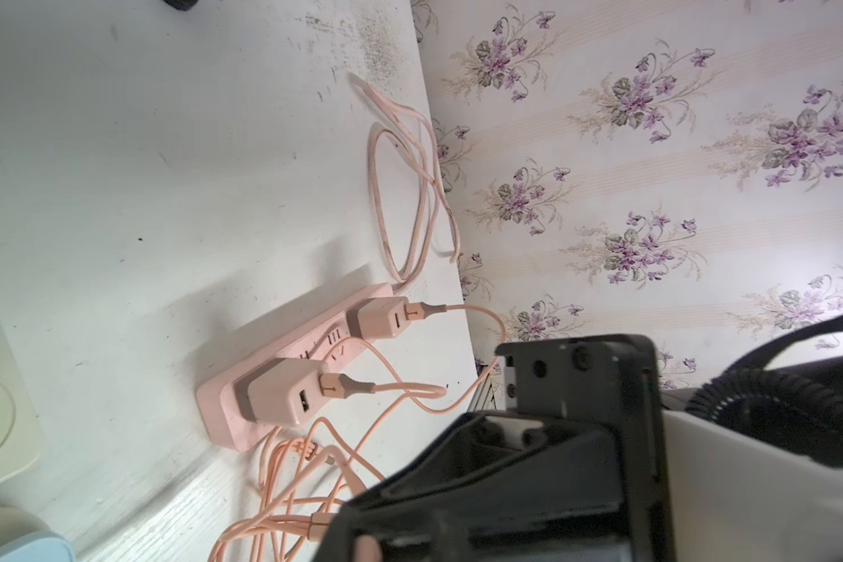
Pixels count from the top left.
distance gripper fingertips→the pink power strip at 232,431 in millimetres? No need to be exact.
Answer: About 174 mm.
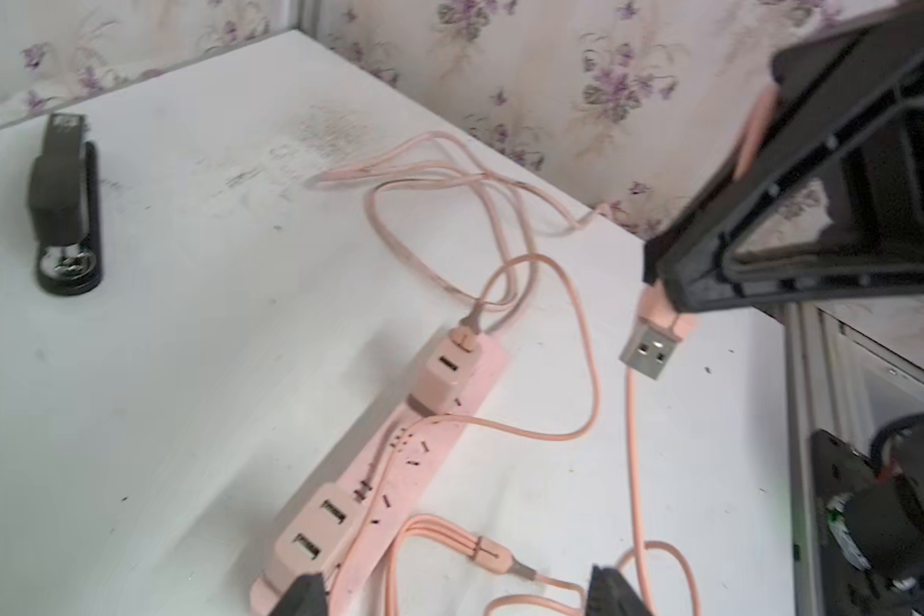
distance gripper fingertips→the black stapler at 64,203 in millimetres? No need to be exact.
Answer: About 342 mm.
